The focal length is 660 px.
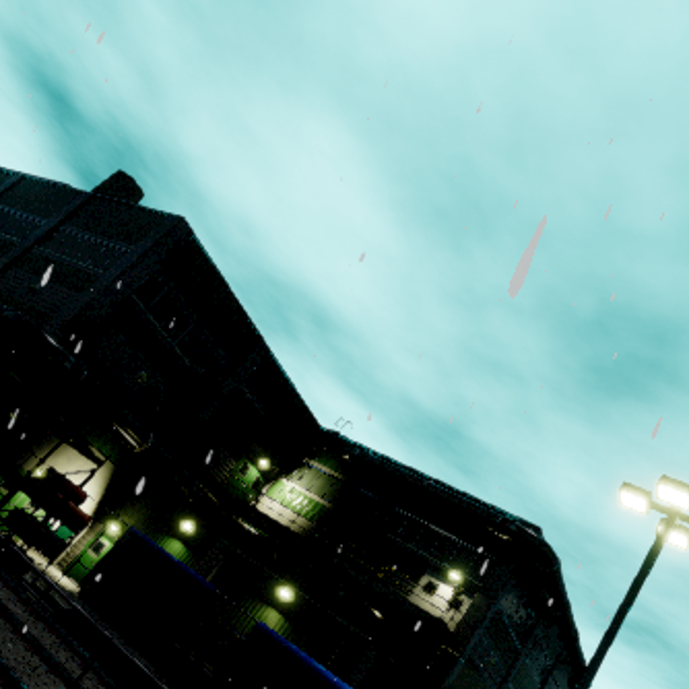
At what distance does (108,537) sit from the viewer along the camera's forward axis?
103 feet

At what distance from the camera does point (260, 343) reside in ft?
122

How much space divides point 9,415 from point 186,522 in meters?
8.39

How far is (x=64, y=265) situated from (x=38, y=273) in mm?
1464

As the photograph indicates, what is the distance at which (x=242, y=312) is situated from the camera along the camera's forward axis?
118 feet

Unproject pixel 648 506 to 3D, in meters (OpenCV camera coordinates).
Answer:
(6.71, 3.60, 13.54)

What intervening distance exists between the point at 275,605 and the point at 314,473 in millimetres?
14906

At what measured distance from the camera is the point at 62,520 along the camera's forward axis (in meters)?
21.2

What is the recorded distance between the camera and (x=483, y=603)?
98.6ft

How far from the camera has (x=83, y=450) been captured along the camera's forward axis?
25.7 meters

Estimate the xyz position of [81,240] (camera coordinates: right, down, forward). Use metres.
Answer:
(-12.63, -4.72, 34.90)

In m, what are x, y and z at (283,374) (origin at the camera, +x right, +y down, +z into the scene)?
(-3.38, 2.05, 39.23)

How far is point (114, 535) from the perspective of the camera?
31.3 metres

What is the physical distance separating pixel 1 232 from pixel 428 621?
30563 millimetres

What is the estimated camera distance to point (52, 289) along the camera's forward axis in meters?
32.2

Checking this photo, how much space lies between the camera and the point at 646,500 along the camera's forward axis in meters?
13.3
